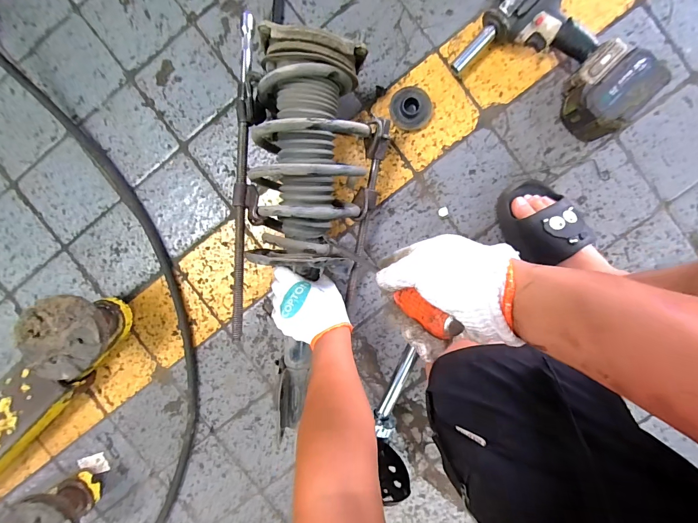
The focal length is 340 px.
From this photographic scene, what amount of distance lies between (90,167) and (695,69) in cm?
108.6

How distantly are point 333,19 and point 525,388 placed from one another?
2.138 feet

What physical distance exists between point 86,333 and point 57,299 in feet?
0.23

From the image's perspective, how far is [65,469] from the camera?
28.62 inches

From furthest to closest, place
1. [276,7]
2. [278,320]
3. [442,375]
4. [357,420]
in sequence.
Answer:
1. [276,7]
2. [278,320]
3. [442,375]
4. [357,420]

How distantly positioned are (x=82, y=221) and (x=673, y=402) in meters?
0.84

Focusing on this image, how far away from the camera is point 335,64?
452 mm

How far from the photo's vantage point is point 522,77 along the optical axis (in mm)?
585

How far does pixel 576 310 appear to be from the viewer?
0.651 ft

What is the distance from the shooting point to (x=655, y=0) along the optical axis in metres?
0.57

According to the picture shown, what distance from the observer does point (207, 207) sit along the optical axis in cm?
62.6

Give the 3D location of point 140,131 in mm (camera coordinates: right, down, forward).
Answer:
(-385, -241, 620)

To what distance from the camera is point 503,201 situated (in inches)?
22.09

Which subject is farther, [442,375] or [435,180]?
[435,180]

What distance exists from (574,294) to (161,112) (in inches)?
27.58

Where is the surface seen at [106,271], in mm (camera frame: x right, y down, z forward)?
(-467, 20, 648)

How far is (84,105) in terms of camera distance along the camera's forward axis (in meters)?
0.62

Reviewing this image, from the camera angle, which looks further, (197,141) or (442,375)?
(197,141)

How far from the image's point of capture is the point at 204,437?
0.68 meters

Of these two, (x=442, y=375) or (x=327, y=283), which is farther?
(x=327, y=283)

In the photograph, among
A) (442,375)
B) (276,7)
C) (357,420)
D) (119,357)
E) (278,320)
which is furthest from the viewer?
(119,357)

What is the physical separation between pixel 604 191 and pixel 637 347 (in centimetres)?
53.5

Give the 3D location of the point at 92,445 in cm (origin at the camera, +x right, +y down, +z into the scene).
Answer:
(-53.3, 38.3, 69.8)
